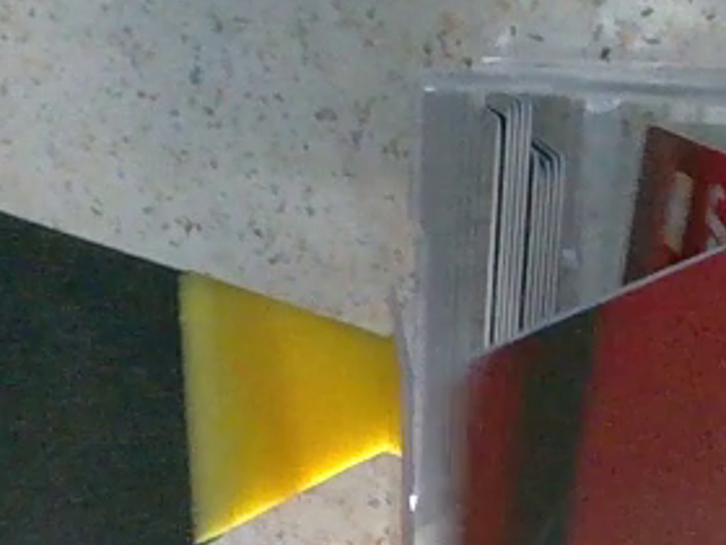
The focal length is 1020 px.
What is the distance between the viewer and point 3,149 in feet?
1.062

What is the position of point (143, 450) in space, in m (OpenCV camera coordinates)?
(-0.028, 0.023, 0.128)

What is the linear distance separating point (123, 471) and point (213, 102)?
151 mm

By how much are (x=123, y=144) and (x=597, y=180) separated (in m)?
0.145

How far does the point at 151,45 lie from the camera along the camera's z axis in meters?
0.274

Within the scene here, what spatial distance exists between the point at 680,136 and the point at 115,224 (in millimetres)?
173

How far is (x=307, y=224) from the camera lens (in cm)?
24.8

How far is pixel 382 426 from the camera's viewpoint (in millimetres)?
147

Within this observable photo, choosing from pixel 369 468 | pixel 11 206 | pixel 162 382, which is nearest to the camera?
pixel 162 382

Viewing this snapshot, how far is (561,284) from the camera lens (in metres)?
0.200

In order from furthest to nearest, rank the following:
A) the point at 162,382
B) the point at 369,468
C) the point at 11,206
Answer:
the point at 11,206
the point at 369,468
the point at 162,382

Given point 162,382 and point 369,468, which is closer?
point 162,382

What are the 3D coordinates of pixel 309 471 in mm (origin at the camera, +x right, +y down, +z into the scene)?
(-7, 27, 137)

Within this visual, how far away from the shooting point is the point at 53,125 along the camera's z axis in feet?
1.002

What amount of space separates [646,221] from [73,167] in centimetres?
18.3

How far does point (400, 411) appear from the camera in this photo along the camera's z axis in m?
0.148

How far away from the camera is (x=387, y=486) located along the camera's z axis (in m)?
0.244

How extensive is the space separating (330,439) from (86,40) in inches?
7.37

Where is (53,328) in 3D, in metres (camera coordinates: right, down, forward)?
(-0.039, 0.007, 0.130)

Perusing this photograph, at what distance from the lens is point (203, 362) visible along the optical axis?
0.424 feet

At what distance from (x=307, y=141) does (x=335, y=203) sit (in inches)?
0.65

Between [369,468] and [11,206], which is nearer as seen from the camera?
[369,468]
